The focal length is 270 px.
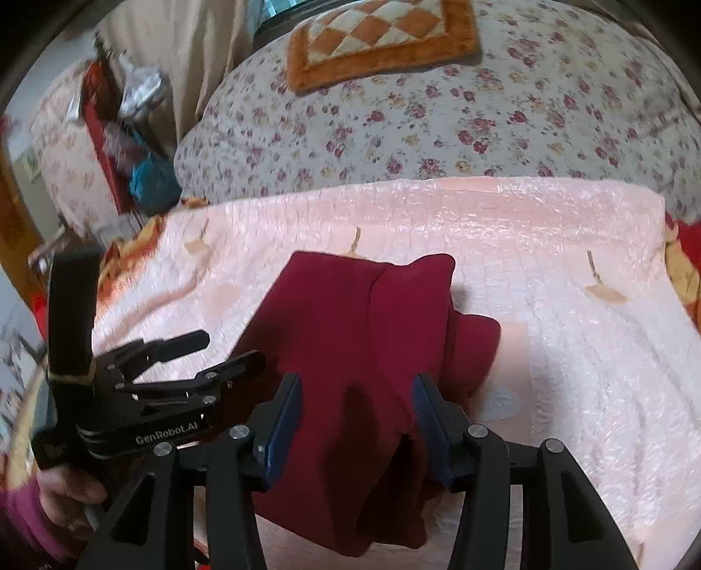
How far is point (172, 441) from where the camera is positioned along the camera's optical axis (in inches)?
3.70

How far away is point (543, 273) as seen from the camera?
281 millimetres

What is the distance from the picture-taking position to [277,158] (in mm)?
534

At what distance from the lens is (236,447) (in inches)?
2.63

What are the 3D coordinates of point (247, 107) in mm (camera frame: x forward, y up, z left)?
(503, 509, 265)

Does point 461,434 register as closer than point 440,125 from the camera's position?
Yes

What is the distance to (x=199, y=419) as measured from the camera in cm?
10.5

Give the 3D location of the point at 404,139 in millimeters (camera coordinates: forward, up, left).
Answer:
(399, 297, -91)

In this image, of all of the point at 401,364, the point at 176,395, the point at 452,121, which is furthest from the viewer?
the point at 452,121

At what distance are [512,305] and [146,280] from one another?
66.4 cm

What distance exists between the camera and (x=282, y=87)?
443 mm

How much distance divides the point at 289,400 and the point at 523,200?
1.276ft

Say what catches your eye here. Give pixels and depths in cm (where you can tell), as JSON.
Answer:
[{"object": "garment", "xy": [350, 350]}, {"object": "orange checked mat", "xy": [381, 39]}, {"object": "blue bag", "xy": [149, 179], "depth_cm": 73.6}]

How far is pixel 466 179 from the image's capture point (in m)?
0.345

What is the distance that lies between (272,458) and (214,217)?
632mm

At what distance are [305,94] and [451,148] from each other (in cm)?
33.8

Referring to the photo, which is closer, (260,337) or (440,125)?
(260,337)

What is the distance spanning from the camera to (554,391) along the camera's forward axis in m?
0.171
